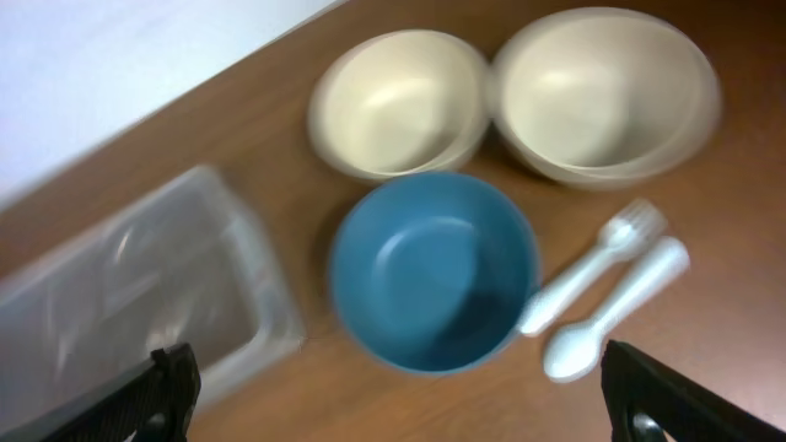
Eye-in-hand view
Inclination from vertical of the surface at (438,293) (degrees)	86
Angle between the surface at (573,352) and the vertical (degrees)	86
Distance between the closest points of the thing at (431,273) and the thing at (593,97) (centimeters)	4
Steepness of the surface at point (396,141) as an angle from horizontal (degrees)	1
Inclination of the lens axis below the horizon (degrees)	66
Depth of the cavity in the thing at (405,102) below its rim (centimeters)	7
